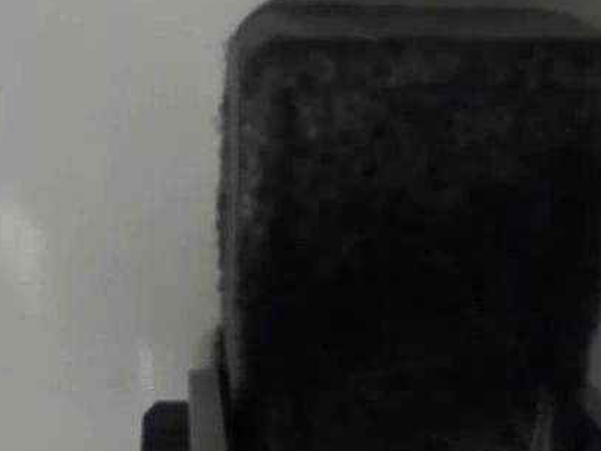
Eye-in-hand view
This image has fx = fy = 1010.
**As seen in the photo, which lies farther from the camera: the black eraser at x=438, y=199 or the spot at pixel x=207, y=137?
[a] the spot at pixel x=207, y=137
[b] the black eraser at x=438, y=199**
a

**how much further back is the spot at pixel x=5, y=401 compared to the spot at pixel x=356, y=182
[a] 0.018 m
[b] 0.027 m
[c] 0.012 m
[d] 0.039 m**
d

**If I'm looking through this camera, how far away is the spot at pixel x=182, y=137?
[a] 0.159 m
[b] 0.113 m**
a

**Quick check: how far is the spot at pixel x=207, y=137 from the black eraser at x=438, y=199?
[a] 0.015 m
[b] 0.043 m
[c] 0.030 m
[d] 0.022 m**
b

